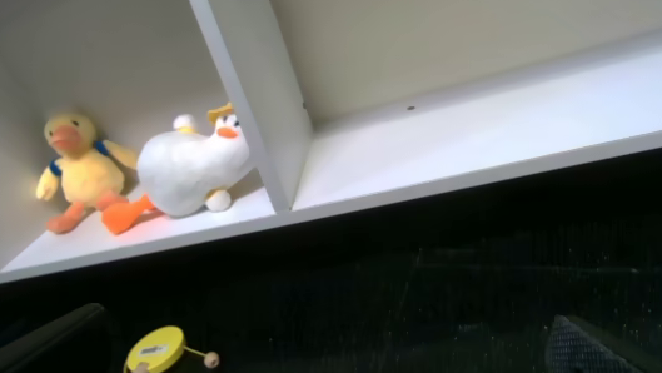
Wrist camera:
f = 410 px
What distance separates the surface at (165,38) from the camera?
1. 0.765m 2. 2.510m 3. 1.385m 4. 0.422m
4.
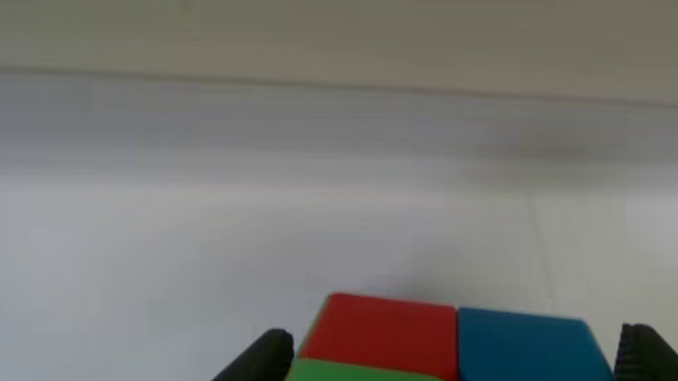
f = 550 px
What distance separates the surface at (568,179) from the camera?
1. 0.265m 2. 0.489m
1.
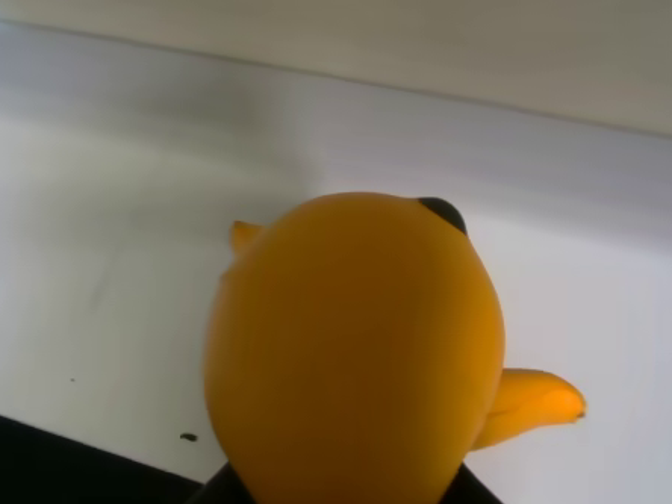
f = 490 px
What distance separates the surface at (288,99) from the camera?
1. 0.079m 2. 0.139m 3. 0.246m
3.
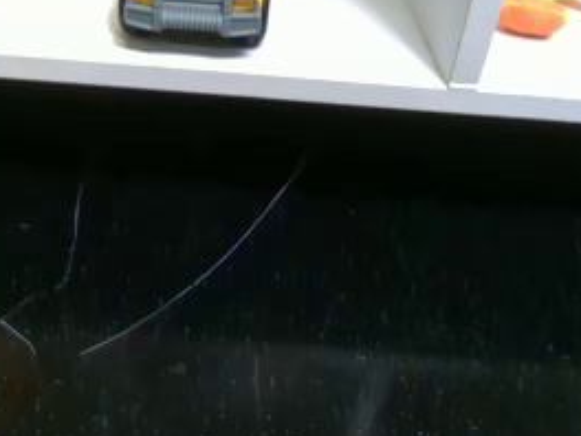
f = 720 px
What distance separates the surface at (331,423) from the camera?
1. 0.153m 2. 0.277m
2.
